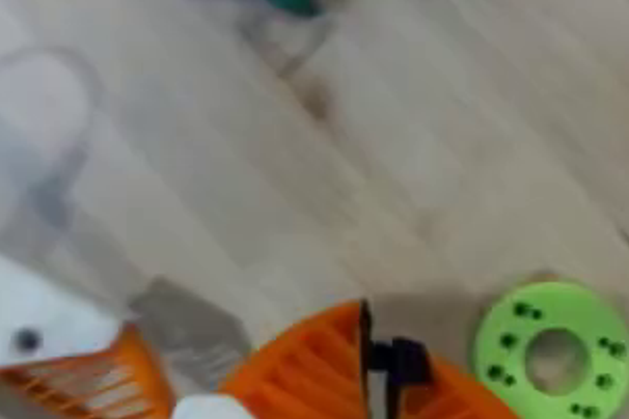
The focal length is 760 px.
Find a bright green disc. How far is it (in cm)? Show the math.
Location: (547, 305)
Edges: (500, 302), (618, 410)
Size in the image = √((618 − 500)² + (410 − 302)²) = 160 px
True size ≈ 8.8 cm
Depth = focal length × true size / size in the image = 760 × 8.8 / 160 = 41.8 cm
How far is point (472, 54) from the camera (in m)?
0.440
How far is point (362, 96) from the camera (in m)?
0.440
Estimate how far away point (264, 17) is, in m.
0.440
